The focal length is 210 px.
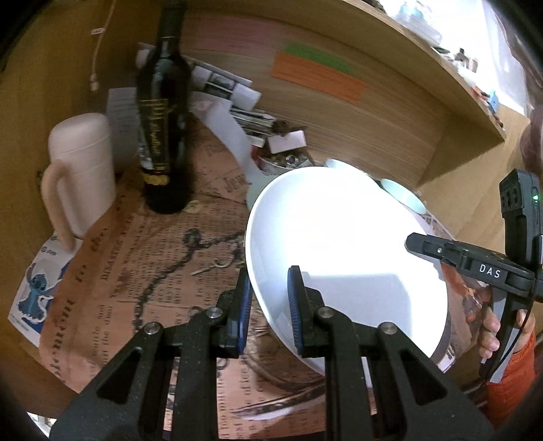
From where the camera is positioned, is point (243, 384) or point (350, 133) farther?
point (350, 133)

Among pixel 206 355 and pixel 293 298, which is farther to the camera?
pixel 293 298

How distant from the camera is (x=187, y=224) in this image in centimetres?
25.7

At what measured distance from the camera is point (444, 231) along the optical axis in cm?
42.3

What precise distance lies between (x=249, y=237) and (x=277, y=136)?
0.308 m

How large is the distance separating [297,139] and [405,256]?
0.980ft

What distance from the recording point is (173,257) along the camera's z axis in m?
0.216

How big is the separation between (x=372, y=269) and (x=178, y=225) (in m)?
0.230

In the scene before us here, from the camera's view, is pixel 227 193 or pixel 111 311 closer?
pixel 111 311

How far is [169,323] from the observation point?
0.499 feet

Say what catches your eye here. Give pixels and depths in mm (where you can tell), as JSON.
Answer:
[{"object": "pink lidded jug", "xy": [85, 170]}, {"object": "large white plate", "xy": [339, 243], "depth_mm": 171}, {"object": "dark wine bottle", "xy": [163, 129], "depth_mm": 201}]

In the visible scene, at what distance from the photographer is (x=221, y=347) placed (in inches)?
2.51

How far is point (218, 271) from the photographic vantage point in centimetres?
21.9

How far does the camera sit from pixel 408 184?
1.800 ft

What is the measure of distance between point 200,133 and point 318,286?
9.89 inches

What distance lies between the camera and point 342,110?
41.5 centimetres

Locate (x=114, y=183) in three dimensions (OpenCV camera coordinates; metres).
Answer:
(-0.197, -0.044, 0.206)

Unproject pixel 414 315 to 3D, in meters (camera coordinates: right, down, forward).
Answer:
(0.128, 0.086, 0.138)
